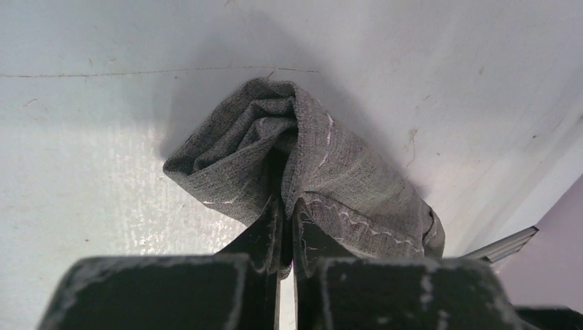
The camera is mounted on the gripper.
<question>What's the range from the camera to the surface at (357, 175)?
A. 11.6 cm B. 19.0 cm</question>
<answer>B</answer>
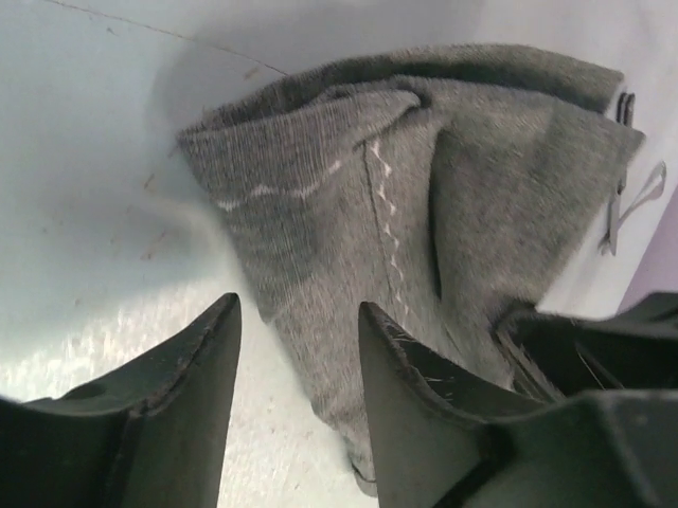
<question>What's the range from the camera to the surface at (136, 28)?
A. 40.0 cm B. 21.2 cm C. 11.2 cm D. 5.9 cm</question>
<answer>C</answer>
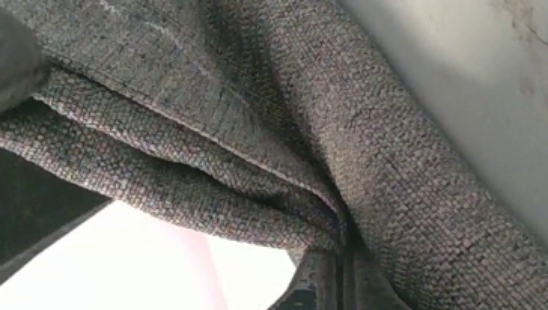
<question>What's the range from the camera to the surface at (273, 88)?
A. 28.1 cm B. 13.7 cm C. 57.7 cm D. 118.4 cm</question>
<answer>B</answer>
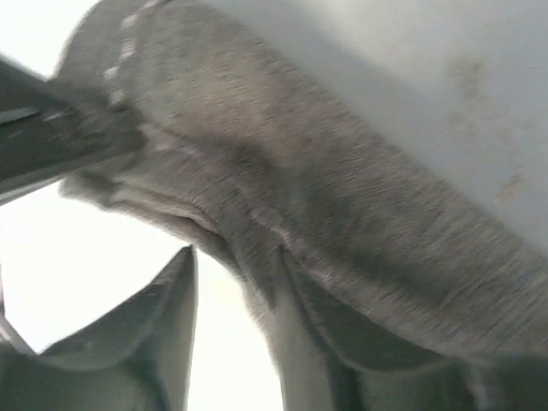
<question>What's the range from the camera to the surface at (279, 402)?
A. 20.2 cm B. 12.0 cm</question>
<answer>A</answer>
